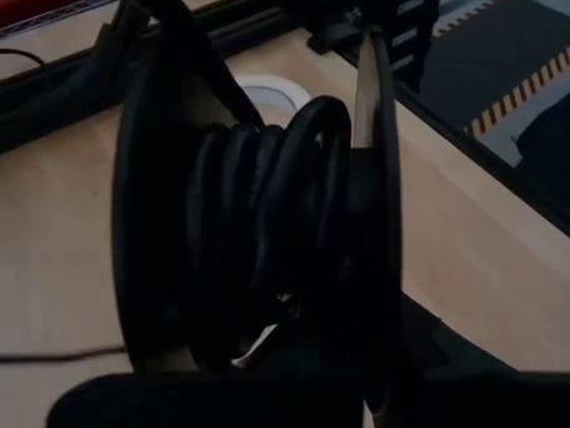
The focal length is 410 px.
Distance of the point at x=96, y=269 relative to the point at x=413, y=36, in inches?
The point at x=413, y=36 and the point at x=96, y=269 are 18.9 in apart.

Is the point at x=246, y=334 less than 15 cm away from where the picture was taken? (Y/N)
Y.

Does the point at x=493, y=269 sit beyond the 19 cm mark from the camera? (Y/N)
Y.

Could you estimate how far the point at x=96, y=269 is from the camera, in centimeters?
The distance between the lens and the point at x=96, y=269 is 29.9 cm.

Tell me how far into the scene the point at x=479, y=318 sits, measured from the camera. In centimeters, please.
The point at x=479, y=318 appears at a camera distance of 25.0 cm.

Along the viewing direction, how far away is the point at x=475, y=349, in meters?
The distance between the lens and the point at x=475, y=349 is 0.062 m.

